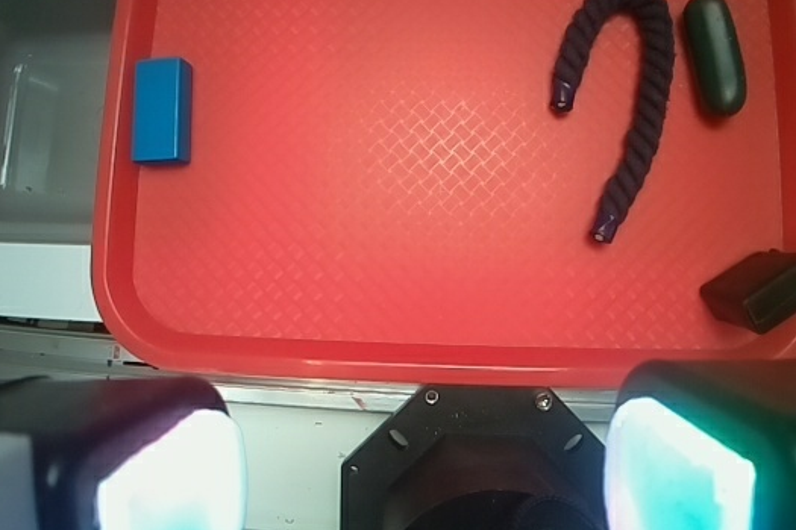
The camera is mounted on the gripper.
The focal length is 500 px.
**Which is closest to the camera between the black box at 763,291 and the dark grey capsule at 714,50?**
black box

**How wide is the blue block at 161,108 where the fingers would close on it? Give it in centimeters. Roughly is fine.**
3

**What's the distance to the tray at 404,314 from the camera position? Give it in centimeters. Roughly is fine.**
28

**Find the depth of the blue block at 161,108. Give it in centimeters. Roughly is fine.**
29

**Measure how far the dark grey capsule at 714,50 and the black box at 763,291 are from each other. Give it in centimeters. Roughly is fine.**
14

